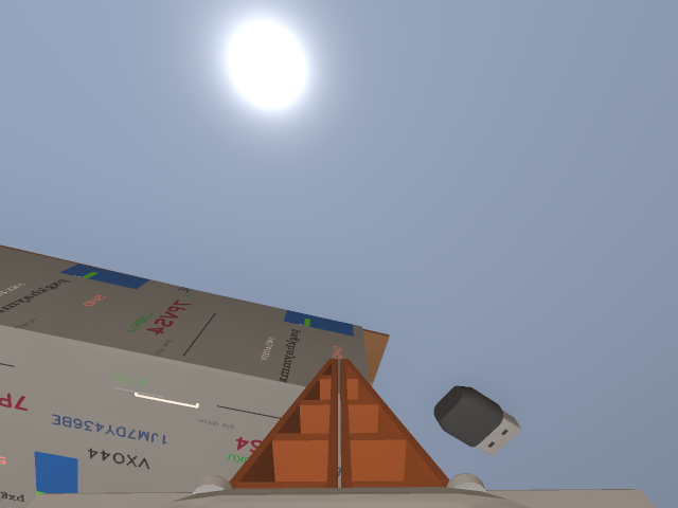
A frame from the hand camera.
Question: The surface at 242,179 and the plug at 476,419: which one is nearer to the camera? Answer in a sentence.
Answer: Weighing the surface at 242,179 against the plug at 476,419 for camera distance, the nearer is the surface at 242,179.

Question: The box at 143,379 and the surface at 601,453: which one is nearer to the camera? Answer in a sentence.
Answer: Weighing the box at 143,379 against the surface at 601,453 for camera distance, the nearer is the box at 143,379.

Question: How far back from the lens is the surface at 253,192 (cm)? Answer in a sentence.
Answer: From the viewpoint of this photo, the surface at 253,192 is 12.4 cm away.

Question: Let me know the depth of the surface at 506,184. [cm] Answer in a sentence.
Answer: The camera is separated from the surface at 506,184 by 12.3 cm.

Question: Say the depth of the surface at 629,227. [cm] Answer in a sentence.
Answer: Seen from the camera, the surface at 629,227 lies at a depth of 12.8 cm.

